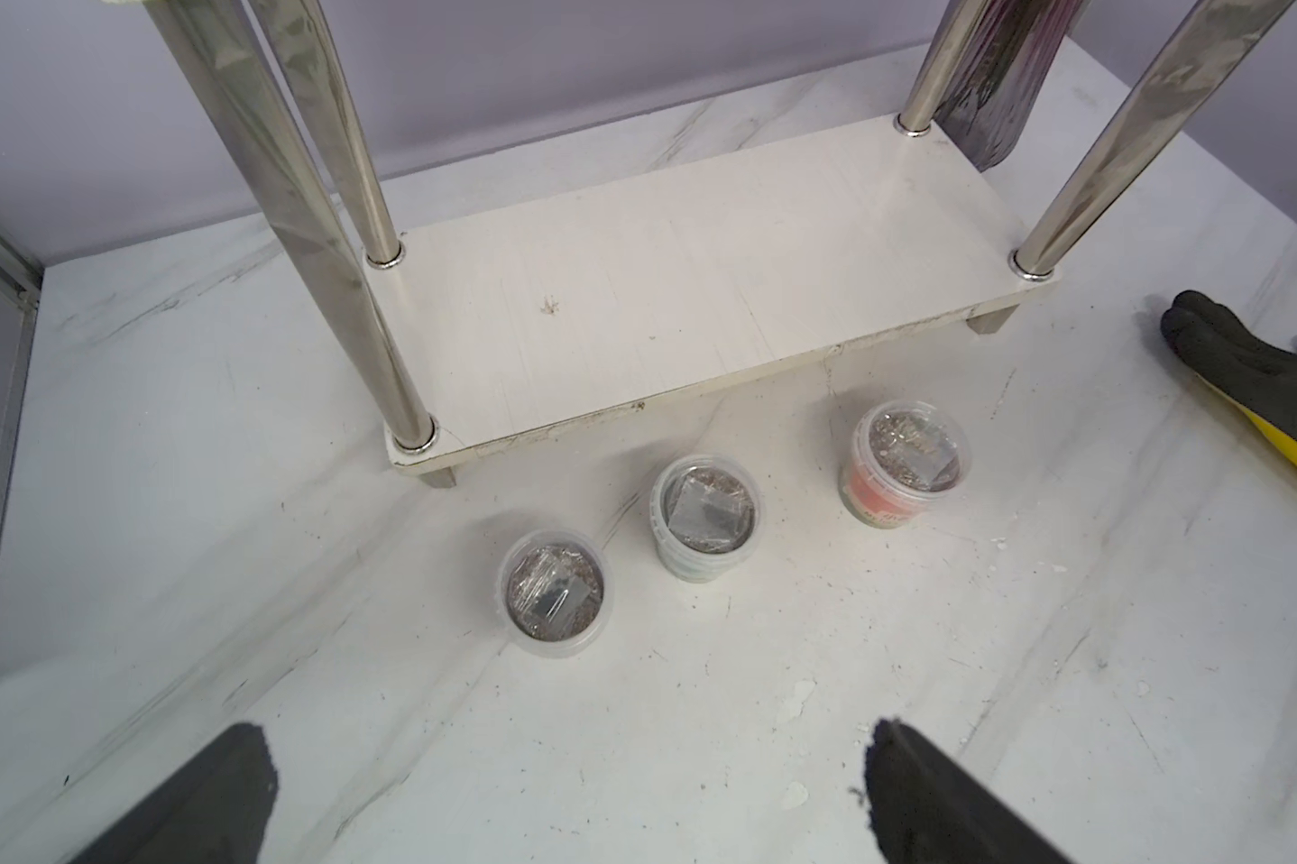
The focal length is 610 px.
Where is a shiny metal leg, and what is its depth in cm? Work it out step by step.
Pixel: (1206, 32)
Opposite edges: (1166, 44), (1218, 88)
Apparent size = √((1218 − 1166)² + (88 − 44)²) = 68 px
Real size ≈ 3.4 cm
Depth = focal length × real size / apparent size = 610 × 3.4 / 68 = 30.5 cm
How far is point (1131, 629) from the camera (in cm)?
38.8
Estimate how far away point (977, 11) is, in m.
0.44
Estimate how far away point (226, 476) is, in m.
0.47
